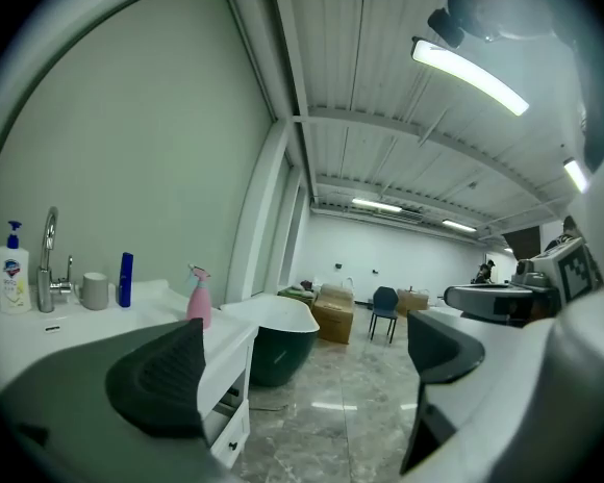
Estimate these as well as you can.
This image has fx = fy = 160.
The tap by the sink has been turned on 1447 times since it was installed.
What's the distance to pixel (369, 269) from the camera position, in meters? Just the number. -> 4.08
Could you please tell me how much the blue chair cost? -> Sorry, I can't tell its price.
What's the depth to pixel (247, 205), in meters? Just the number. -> 1.47
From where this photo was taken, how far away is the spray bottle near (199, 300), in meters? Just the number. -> 0.43
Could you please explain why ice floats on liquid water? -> Ice floats because it is less dense than liquid water.
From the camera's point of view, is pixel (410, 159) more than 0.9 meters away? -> Yep.
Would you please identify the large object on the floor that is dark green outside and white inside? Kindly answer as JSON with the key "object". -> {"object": "bathtub"}
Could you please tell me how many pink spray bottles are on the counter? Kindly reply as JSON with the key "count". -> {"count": 1}
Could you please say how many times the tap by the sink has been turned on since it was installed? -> 1447 times
